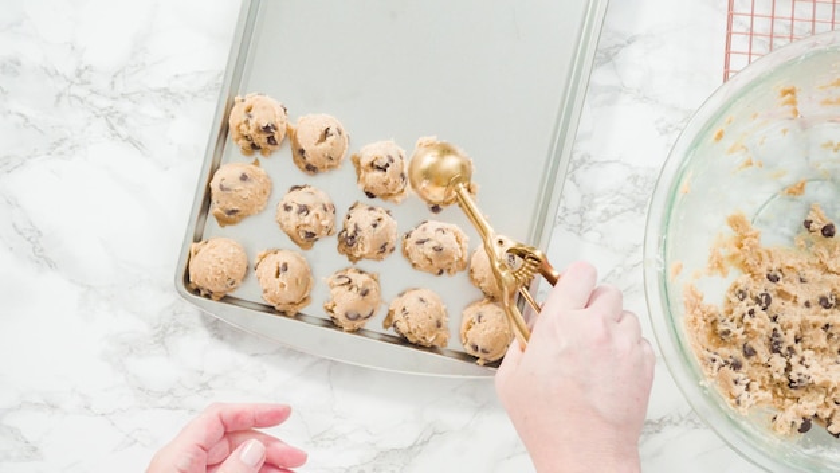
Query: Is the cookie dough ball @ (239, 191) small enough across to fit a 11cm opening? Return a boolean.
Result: true
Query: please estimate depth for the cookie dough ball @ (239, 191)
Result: 80.1cm
